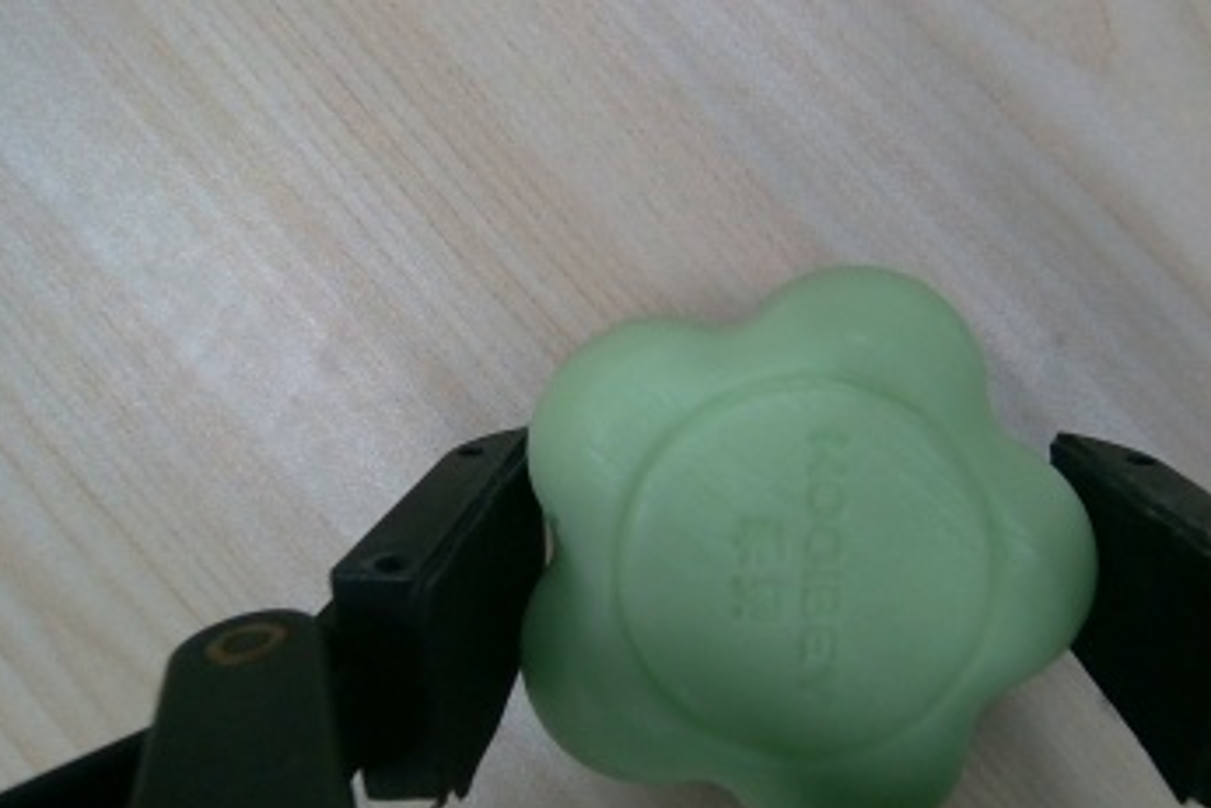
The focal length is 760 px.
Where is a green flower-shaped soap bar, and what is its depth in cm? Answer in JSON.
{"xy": [817, 578], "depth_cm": 6.7}
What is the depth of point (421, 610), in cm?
6.3
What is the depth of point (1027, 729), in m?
0.116
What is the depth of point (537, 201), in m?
0.111
